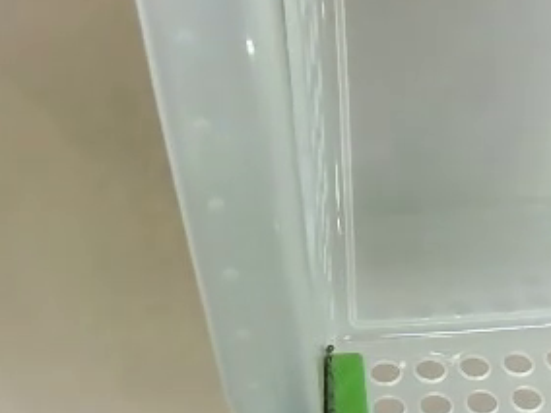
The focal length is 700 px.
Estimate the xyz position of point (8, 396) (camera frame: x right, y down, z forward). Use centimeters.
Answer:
(-9.6, 6.8, 23.4)

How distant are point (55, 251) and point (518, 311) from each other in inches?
5.27

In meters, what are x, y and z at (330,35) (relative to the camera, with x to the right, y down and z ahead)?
(0.012, -0.038, 0.154)

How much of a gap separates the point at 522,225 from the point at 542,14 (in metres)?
0.059

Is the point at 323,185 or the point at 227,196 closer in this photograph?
the point at 227,196

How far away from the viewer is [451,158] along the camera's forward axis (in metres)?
0.172

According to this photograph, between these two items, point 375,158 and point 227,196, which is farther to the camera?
point 375,158

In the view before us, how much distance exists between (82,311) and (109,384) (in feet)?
0.110

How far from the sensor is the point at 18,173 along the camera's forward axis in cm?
17.7

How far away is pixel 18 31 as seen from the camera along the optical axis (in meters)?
0.153

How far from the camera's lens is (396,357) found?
190 mm

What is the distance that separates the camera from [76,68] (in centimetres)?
15.8

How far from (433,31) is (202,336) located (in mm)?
110

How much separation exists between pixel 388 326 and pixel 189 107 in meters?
0.136

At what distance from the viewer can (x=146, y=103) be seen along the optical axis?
162 mm

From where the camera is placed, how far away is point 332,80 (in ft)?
0.526

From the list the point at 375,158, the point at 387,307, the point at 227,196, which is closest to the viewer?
the point at 227,196

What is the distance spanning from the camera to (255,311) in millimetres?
92

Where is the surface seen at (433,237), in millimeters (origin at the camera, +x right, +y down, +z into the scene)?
(42, 8, 184)

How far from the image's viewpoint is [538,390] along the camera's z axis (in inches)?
6.85

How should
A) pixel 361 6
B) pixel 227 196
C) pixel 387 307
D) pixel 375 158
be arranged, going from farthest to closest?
pixel 387 307 > pixel 375 158 > pixel 361 6 > pixel 227 196

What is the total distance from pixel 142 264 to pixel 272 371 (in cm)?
10.2

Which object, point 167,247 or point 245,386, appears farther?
point 167,247
